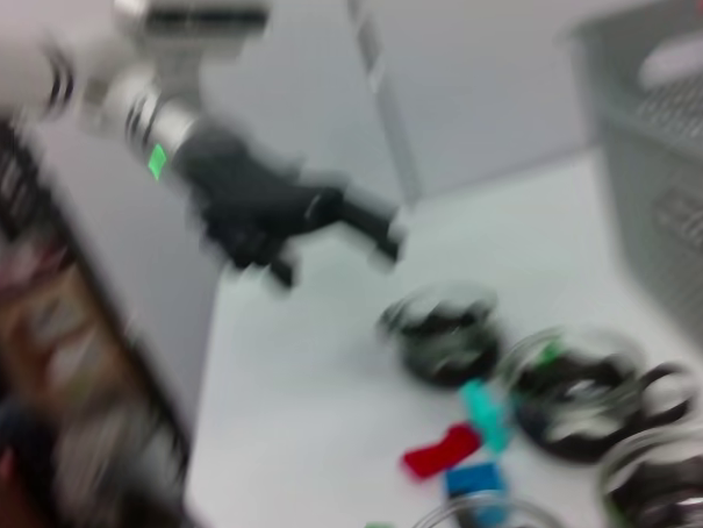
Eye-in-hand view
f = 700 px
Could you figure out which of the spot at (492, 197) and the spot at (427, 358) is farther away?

The spot at (492, 197).

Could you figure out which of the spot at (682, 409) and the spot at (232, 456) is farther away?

The spot at (232, 456).

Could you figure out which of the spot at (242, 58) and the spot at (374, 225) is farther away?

The spot at (242, 58).

